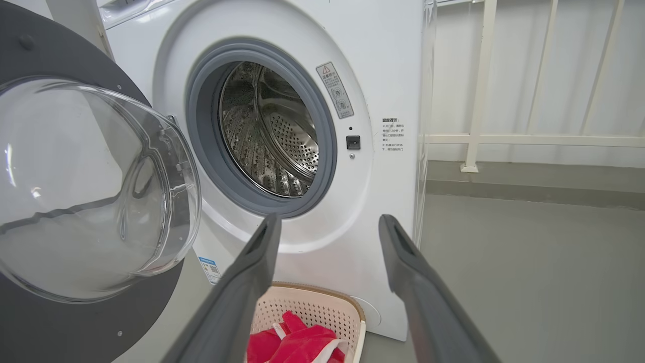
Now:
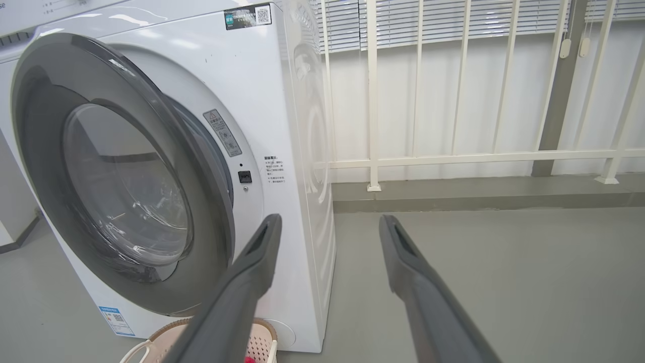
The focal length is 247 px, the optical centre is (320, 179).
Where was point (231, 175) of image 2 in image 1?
[337, 140]
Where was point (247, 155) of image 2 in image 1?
[360, 117]
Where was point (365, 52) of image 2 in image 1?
[479, 4]
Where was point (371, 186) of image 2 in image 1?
[466, 166]
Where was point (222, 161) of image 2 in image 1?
[330, 123]
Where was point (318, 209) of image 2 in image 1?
[419, 187]
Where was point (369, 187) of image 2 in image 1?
[463, 167]
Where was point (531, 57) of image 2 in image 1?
out of view
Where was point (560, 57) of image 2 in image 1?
out of view
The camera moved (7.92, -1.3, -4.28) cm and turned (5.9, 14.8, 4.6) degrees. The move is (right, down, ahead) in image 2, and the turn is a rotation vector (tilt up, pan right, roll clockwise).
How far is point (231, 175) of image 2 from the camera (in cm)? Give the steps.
Same point in image 1: (337, 140)
Lens distortion: small
Without the rotation = (337, 140) rotated by (-5.9, -14.8, -4.6) degrees = (271, 167)
Disparity in x = 271 - 231 = 40 px
Pixels from centre = 271 - 320 = -49 px
Depth = (focal length · move right - pixels from centre · move ahead) / disparity = (247 · 7.92 - (-49) · (-4.28)) / 40 = (1956.24 - 209.72) / 40 = 1746.52 / 40 = 43.7 cm
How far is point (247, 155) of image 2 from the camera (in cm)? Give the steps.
Same point in image 1: (360, 117)
Lens distortion: small
Without the rotation = (360, 117) rotated by (-5.9, -14.8, -4.6) degrees = (292, 143)
Disparity in x = 292 - 247 = 45 px
Pixels from centre = 292 - 320 = -28 px
Depth = (focal length · move right - pixels from centre · move ahead) / disparity = (247 · 7.92 - (-28) · (-4.28)) / 45 = (1956.24 - 119.84) / 45 = 1836.4 / 45 = 40.8 cm
